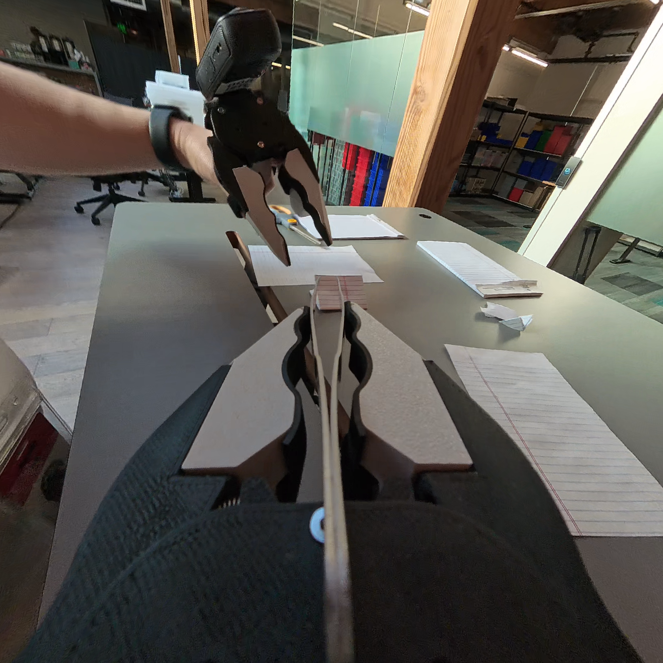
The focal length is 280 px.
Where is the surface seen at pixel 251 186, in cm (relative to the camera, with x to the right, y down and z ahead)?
(-7.9, -14.4, 27.5)

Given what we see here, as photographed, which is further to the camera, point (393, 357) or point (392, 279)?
point (392, 279)

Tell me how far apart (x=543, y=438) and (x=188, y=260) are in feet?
1.469

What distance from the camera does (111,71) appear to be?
15.275 ft

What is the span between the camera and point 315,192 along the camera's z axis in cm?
30.2

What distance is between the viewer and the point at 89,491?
159mm

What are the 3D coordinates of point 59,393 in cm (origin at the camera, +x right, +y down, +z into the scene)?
(-113.9, 26.1, 116.4)

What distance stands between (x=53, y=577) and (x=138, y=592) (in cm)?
15.4

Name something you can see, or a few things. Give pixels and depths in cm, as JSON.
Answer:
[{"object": "flat sheet", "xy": [340, 261], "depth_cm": 45.6}, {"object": "loose lined sheet", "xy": [556, 430], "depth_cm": 24.8}, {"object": "grey table", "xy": [179, 287], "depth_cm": 33.2}, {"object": "notepad", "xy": [473, 265], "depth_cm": 51.7}]

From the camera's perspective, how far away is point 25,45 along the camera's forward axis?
13.571 feet

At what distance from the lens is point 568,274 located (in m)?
1.993

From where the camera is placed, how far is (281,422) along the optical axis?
0.243ft

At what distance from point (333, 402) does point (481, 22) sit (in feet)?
3.706

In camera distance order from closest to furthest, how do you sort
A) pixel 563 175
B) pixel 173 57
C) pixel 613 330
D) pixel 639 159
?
1. pixel 613 330
2. pixel 639 159
3. pixel 563 175
4. pixel 173 57

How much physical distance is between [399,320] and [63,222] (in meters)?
3.393

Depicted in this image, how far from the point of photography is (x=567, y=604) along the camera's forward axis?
4.4 cm

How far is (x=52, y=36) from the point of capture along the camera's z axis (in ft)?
13.808

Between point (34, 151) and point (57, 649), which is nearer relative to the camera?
point (57, 649)
